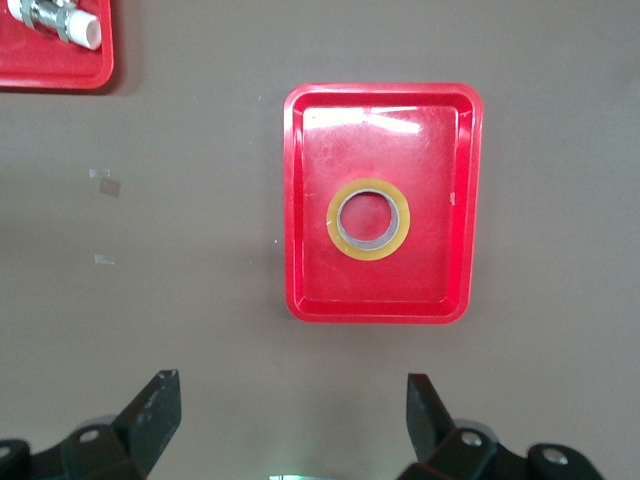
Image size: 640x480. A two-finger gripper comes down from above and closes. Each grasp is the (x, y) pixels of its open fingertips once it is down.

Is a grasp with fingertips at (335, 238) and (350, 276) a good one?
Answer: No

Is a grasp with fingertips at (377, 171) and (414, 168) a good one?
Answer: No

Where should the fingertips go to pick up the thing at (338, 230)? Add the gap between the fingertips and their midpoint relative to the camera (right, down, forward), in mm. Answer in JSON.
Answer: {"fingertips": [[381, 208], [408, 191]], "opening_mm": 44, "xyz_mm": [103, -59, 550]}

